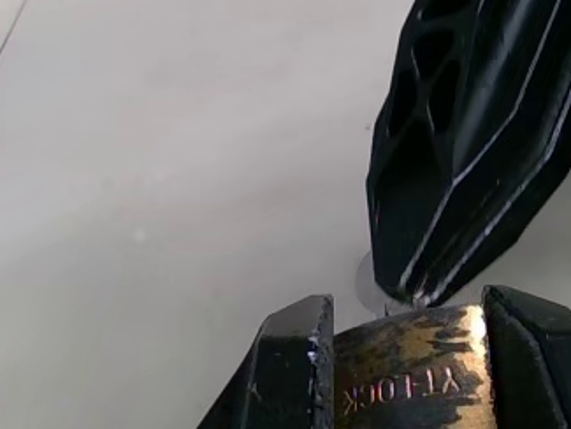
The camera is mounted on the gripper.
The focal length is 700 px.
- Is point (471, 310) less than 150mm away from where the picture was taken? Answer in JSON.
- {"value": true}
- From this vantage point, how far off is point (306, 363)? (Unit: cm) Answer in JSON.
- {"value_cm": 7.8}
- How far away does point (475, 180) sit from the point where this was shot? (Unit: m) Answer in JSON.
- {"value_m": 0.099}
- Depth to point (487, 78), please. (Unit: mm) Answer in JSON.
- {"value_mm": 100}
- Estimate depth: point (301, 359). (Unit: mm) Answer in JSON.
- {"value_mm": 79}
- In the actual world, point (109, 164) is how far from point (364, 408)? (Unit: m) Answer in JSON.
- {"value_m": 0.230}
